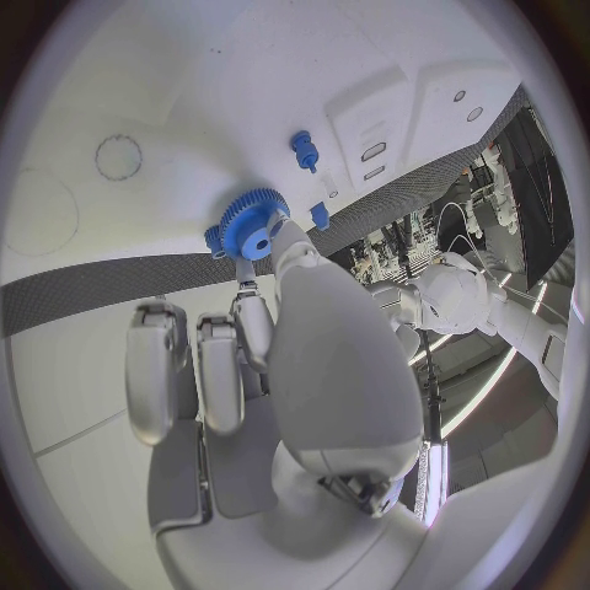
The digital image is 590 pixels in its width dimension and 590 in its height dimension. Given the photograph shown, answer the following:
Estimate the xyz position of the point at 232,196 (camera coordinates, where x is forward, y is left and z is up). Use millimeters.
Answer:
(118, 44, 62)

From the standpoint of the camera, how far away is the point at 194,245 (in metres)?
0.156

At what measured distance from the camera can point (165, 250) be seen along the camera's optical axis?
133mm

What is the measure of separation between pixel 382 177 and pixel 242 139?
17.5cm

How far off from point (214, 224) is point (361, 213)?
28.0 cm

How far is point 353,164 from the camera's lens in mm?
125

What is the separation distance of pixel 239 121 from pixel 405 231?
74.7 cm

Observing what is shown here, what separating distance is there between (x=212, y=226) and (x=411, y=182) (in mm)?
311

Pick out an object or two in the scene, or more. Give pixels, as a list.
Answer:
- gear (251, 224)

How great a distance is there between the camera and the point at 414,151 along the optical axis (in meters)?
0.124

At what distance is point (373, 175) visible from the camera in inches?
6.03

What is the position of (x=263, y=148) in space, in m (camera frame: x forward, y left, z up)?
(0.087, 0.016, 0.073)

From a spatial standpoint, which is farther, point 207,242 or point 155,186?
point 207,242

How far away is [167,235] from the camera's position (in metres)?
0.117

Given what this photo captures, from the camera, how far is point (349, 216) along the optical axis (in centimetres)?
29.7

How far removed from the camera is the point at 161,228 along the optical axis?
4.13 inches

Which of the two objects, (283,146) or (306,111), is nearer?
(306,111)
